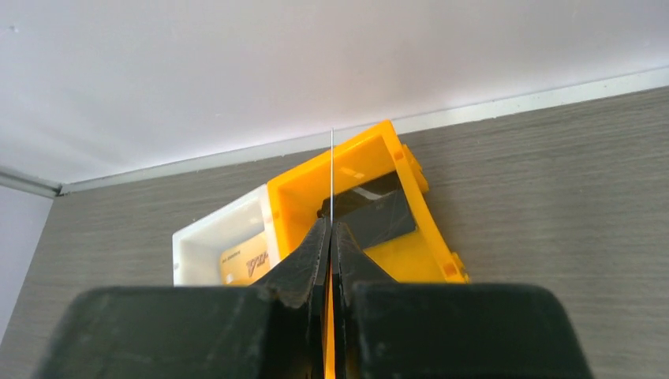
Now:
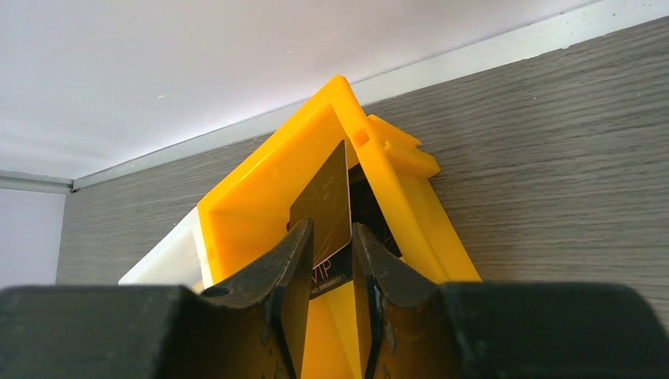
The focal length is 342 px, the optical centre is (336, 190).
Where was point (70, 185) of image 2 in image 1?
[57, 190]
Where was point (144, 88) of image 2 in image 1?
[212, 106]
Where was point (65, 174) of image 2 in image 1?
[58, 178]
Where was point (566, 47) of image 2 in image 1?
[494, 117]
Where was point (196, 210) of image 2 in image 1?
[264, 187]
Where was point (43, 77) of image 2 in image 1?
[140, 88]
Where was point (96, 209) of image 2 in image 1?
[96, 210]
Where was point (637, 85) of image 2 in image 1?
[528, 140]
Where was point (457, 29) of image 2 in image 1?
[437, 100]
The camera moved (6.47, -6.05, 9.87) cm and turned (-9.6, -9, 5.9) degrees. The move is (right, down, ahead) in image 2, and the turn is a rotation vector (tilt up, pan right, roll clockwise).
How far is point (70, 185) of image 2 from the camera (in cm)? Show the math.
Same point in image 1: (57, 190)
Lens distortion: small
Without the rotation = (57, 190) rotated by (9.6, 9, -5.9) degrees = (134, 159)
Parallax in x = 134 - 70 = 64 px
Pixels from centre = 134 - 336 = -202 px
Depth = (focal length * move right - pixels from centre * move ahead) / parallax = (342 * 6.47 - (-202) * 9.87) / 64 = (2212.74 - (-1993.74)) / 64 = 4206.48 / 64 = 65.7 cm
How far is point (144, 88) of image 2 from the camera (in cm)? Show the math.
Same point in image 1: (212, 106)
Lens distortion: small
Without the rotation = (212, 106) rotated by (9.6, 9, -5.9) degrees = (254, 58)
Parallax in x = 254 - 144 = 110 px
Pixels from centre = 254 - 336 = -82 px
Depth = (focal length * move right - pixels from centre * move ahead) / parallax = (342 * 6.47 - (-82) * 9.87) / 110 = (2212.74 - (-809.34)) / 110 = 3022.08 / 110 = 27.5 cm
